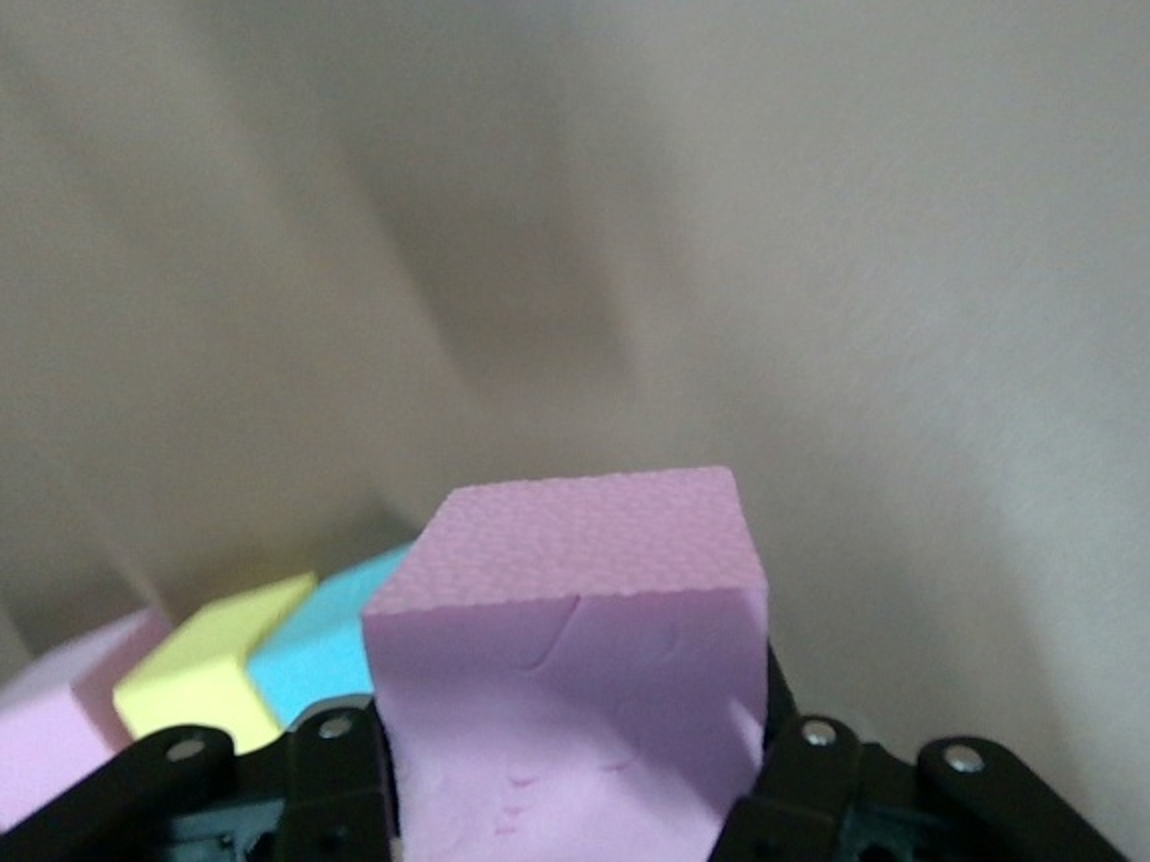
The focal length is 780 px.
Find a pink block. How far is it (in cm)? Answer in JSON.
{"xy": [567, 637], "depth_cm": 10.9}
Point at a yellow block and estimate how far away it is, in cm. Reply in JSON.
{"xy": [193, 683], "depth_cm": 29.2}
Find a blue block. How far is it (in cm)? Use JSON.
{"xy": [309, 663], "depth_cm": 28.0}
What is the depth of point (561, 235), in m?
0.28
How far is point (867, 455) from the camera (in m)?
0.30
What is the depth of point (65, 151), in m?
0.29
